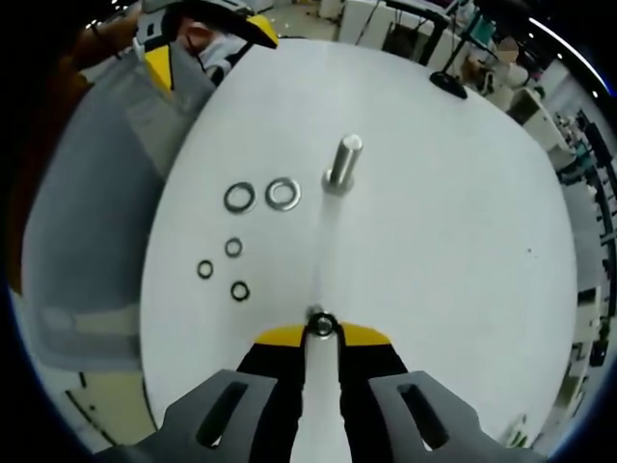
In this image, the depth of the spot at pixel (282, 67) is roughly 275 millimeters.
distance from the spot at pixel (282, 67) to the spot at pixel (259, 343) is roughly 406 millimeters
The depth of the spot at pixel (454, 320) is 179 millimeters.
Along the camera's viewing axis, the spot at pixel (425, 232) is 204 millimeters out.
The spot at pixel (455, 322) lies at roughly 179 millimeters from the camera.
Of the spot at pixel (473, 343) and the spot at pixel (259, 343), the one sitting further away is the spot at pixel (473, 343).
